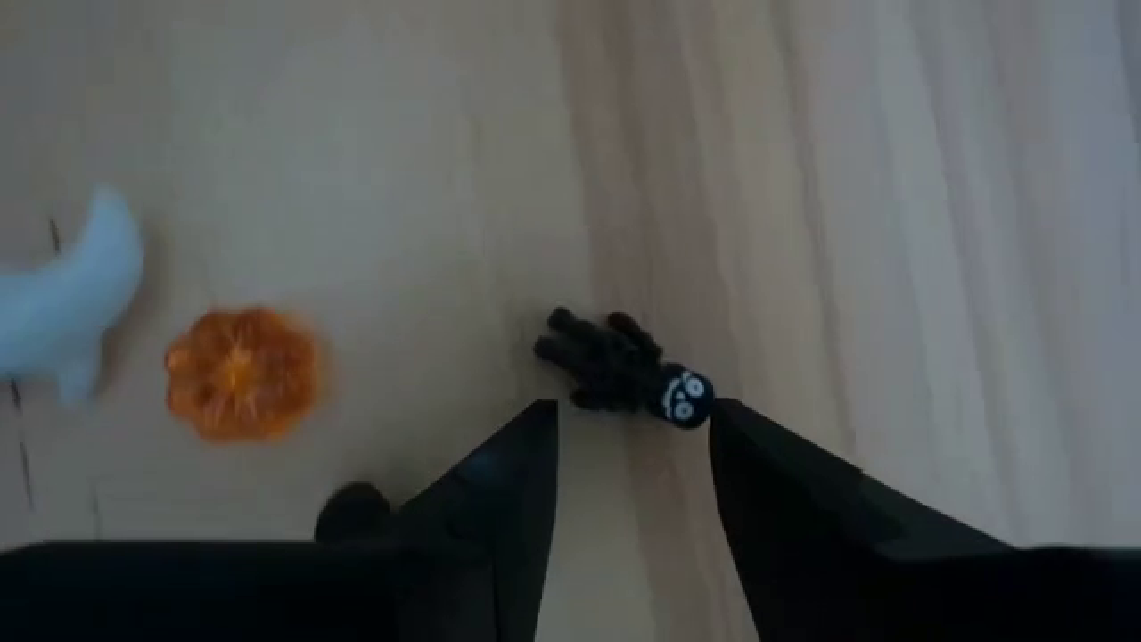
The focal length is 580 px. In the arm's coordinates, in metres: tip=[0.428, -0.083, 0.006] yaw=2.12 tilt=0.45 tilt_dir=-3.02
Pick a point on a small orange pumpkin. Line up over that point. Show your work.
Small orange pumpkin: at (243, 357)
Spot straight below the gripper: (623, 419)
Error right in the image ≈ -0.068 m
Error up in the image ≈ 0.012 m
Image right, in the arm's axes = (cos(yaw), sin(yaw)) = (cos(2.12), sin(2.12)) = (-0.522, 0.853)
Image up, in the arm's axes = (-sin(yaw), cos(yaw)) = (-0.853, -0.522)
Move = error right * image right + error up * image up = -0.068 * (-0.522, 0.853) + 0.012 * (-0.853, -0.522) = (0.025, -0.064) m
Goal = tip + move = (0.428, -0.083) + (0.025, -0.064) = (0.453, -0.147) m
Distance to move = sqrt(0.025^2 + (-0.064)^2) = 0.069 m
Lined up before moving (within 0.02 m)? 0.069 >= 0.02, so no
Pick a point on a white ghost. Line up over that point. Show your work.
White ghost: at (65, 300)
Spot straight below the gripper: (623, 419)
Error right in the image ≈ -0.095 m
Error up in the image ≈ 0.022 m
Image right, in the arm's axes = (cos(yaw), sin(yaw)) = (cos(2.12), sin(2.12)) = (-0.522, 0.853)
Image up, in the arm's axes = (-sin(yaw), cos(yaw)) = (-0.853, -0.522)
Move = error right * image right + error up * image up = -0.095 * (-0.522, 0.853) + 0.022 * (-0.853, -0.522) = (0.031, -0.093) m
Goal = tip + move = (0.428, -0.083) + (0.031, -0.093) = (0.459, -0.176) m
Distance to move = sqrt(0.031^2 + (-0.093)^2) = 0.098 m
Lined up before moving (within 0.02 m)? 0.098 >= 0.02, so no
